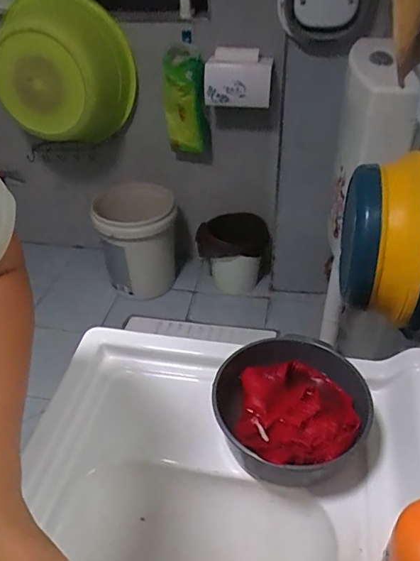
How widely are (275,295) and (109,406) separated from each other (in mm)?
1364

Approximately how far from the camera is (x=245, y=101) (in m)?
1.438

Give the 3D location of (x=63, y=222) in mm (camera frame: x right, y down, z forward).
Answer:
(-604, -238, 1939)

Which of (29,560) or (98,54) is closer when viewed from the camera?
(29,560)

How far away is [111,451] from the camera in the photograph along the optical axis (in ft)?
1.781

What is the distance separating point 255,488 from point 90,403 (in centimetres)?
22.1

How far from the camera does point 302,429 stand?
0.497 m

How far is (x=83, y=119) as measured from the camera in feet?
4.862

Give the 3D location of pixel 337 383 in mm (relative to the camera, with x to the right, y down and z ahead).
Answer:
(145, 118, 536)

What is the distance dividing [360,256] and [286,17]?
0.804m

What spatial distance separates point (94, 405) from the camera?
0.577m

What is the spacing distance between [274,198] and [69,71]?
2.473 ft

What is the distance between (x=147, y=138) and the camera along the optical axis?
164.1 centimetres

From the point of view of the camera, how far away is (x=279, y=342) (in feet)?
1.836

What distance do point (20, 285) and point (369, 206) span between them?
0.449 meters

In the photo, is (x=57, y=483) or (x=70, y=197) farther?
(x=70, y=197)

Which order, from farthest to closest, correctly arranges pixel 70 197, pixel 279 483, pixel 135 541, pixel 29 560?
pixel 70 197 → pixel 135 541 → pixel 279 483 → pixel 29 560

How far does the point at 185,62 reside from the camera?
1.437 metres

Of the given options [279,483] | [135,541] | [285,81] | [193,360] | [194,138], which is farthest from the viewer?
[194,138]

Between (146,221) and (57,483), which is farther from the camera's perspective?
(146,221)

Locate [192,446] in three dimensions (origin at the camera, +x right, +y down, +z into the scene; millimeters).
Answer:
(-20, 191, 540)

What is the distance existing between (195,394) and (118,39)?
126.7 cm

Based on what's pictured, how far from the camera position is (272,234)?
1766 mm
